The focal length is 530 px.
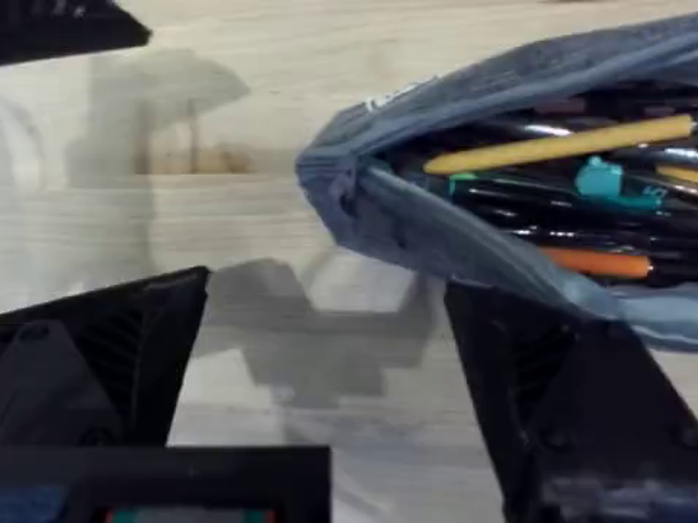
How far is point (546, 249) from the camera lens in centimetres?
25.8

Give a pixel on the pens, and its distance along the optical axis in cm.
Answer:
(578, 183), 25.1 cm

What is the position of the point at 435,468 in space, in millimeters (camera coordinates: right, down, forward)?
(47, 113, 295)

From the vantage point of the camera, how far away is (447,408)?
0.29m

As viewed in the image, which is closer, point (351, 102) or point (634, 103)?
point (634, 103)

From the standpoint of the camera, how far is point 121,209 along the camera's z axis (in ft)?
1.06

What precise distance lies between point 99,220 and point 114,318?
19.8 cm

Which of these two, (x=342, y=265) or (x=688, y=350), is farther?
(x=342, y=265)

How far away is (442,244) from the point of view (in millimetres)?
228

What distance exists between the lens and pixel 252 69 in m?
0.31

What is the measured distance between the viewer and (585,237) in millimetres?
255

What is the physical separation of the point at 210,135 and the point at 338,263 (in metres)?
0.11

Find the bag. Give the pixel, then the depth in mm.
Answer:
(505,262), 210 mm

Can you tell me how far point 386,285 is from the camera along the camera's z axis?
299 mm

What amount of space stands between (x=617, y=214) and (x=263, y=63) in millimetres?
205

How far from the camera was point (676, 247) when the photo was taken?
248mm

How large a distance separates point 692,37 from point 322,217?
17.0 centimetres

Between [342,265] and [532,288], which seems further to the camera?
[342,265]

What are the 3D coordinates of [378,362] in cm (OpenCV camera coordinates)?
(1.6, 5.7, 30.0)
